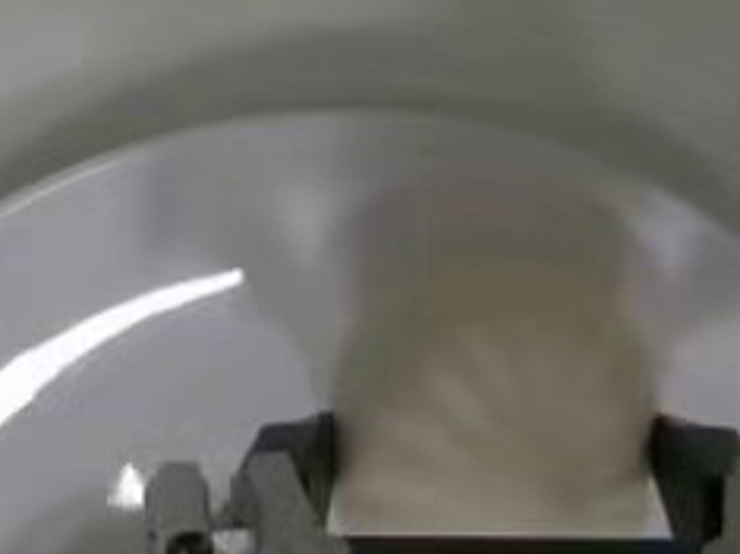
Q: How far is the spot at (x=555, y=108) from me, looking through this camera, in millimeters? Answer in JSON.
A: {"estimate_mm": 257}
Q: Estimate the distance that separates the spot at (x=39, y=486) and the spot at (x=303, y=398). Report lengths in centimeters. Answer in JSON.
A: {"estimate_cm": 6.4}
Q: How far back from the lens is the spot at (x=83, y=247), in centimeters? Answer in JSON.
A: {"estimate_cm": 23.4}
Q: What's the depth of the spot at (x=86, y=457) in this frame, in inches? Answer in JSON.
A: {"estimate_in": 9.9}
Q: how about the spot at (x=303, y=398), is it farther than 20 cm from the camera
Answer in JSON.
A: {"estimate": true}
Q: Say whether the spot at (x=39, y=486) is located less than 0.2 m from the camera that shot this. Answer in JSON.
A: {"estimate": false}
